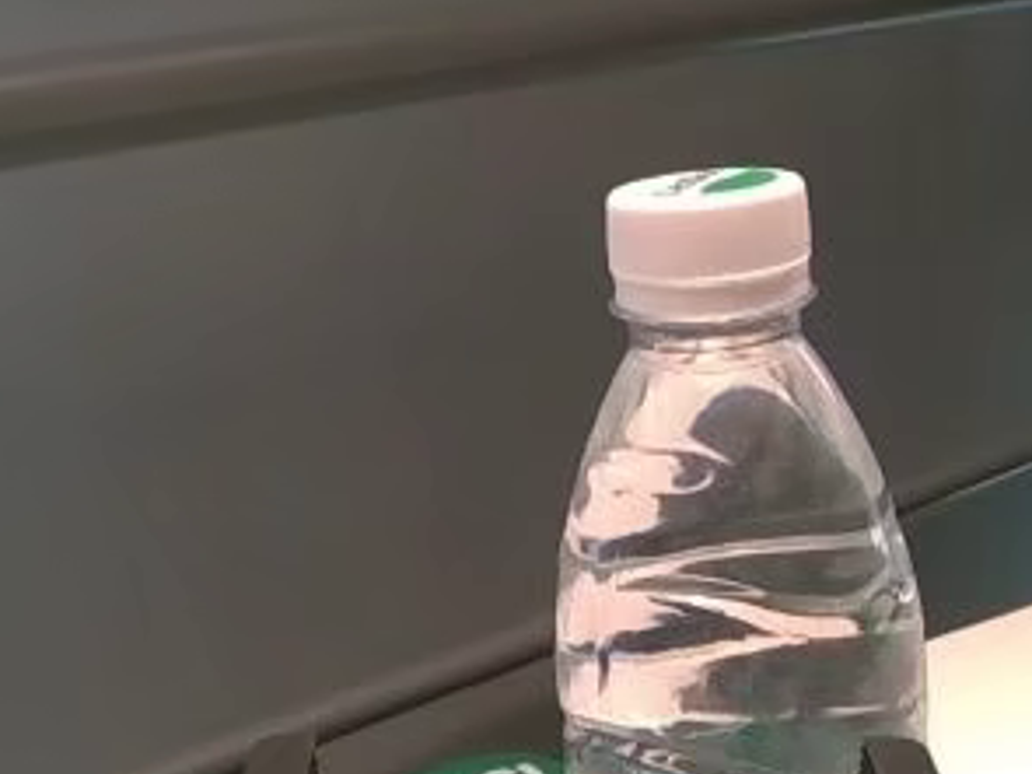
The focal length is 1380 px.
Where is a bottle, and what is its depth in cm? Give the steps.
Position in the image: (743, 625)
Endpoints: (557, 623), (921, 620)
Apparent size = √((921 - 557)² + (623 - 620)²) = 364 px
Actual size ≈ 6.0 cm
Depth = focal length × actual size / apparent size = 1380 × 6.0 / 364 = 22.7 cm
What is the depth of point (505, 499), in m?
1.012
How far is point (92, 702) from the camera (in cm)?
88.8
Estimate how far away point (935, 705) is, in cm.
47.6
